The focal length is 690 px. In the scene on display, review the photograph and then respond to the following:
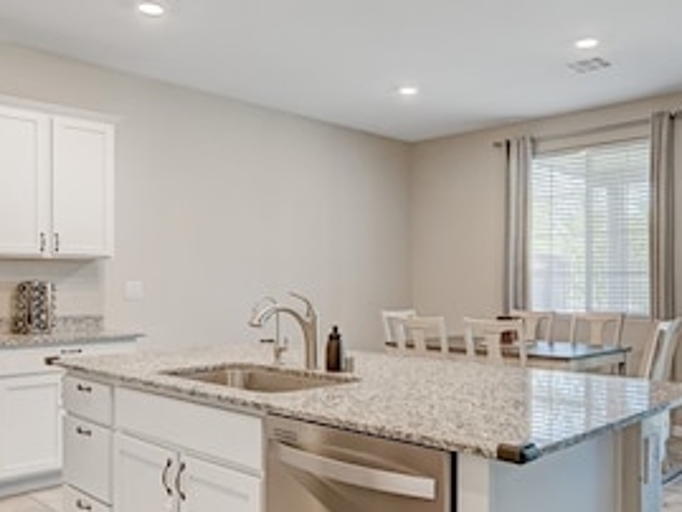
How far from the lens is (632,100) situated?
5.65 m

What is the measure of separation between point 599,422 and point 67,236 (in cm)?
380

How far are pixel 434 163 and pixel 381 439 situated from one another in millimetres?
5923

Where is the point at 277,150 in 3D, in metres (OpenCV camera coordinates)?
(-0.53, -0.91, 6.15)

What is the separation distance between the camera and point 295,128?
6310mm

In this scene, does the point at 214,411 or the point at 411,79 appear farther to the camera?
the point at 411,79

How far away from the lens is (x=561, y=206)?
243 inches

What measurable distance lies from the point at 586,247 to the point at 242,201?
3023 mm

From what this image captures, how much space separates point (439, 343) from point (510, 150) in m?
2.71

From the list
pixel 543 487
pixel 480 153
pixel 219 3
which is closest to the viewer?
pixel 543 487

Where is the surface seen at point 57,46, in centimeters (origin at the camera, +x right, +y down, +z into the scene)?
(-180, -133, 463)

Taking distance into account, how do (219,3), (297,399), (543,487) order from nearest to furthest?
1. (543,487)
2. (297,399)
3. (219,3)

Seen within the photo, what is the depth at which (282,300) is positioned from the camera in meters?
6.15

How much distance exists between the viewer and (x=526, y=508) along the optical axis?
145 centimetres

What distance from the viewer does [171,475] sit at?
2200 millimetres

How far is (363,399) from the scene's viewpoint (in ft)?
6.15

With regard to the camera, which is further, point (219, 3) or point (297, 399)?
point (219, 3)

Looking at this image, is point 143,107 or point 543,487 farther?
point 143,107

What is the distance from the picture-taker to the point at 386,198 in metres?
7.15

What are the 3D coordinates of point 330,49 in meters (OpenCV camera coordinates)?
(-0.05, -1.34, 4.60)

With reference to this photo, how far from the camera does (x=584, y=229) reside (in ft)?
19.7

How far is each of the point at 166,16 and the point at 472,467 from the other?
348cm

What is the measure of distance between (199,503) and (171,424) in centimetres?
27
